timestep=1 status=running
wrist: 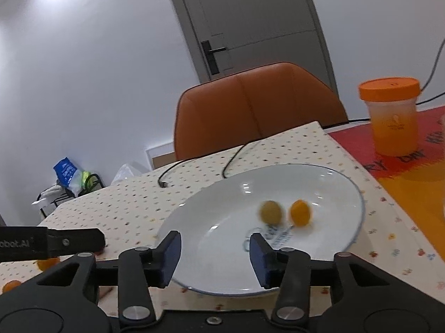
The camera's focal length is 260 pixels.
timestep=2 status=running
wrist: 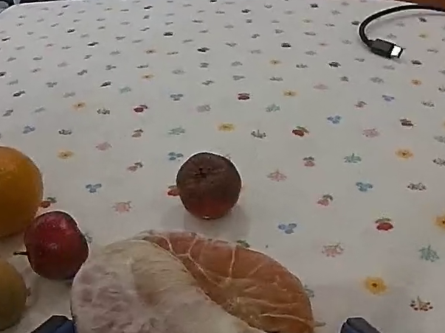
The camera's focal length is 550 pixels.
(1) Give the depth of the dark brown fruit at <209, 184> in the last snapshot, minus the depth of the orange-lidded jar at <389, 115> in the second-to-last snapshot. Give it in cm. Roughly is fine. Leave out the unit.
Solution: -9
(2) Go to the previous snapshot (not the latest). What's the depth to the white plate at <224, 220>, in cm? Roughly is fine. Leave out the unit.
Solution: 31
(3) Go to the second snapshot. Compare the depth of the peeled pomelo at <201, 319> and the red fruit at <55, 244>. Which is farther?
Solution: red fruit
